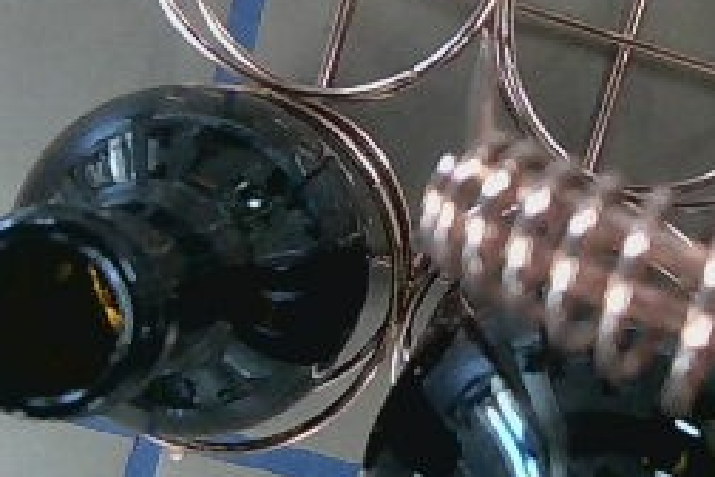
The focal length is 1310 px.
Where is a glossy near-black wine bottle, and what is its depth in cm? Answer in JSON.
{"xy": [168, 285], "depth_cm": 17.4}
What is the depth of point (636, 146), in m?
0.415
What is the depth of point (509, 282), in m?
0.100
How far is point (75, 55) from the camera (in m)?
0.409
